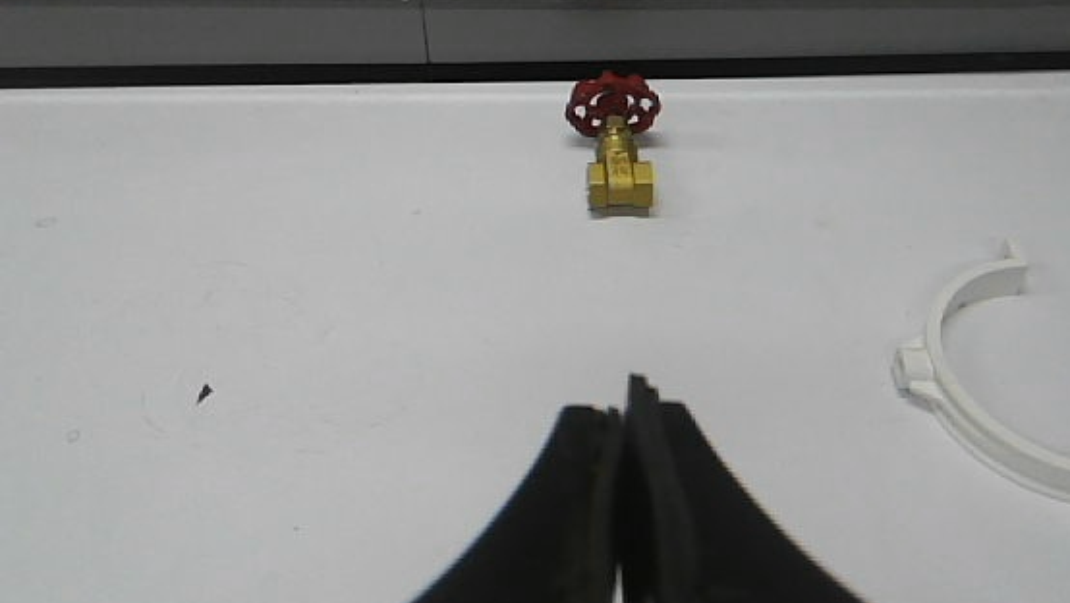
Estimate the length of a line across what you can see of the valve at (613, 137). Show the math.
Real size ≈ 7.3 cm
Edges: (613, 72), (613, 205)
Size in pixels = 205 - 72 = 133 px
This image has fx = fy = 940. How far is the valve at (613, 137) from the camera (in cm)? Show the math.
Distance = focal length · real size / size in pixels = 940 · 7.3 / 133 = 51.6 cm
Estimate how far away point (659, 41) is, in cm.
58.2
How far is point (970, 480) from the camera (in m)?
0.389
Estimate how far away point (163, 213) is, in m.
0.489
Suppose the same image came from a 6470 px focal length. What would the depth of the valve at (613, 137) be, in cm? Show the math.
Distance = focal length · real size / size in pixels = 6470 · 7.3 / 133 = 355.1 cm
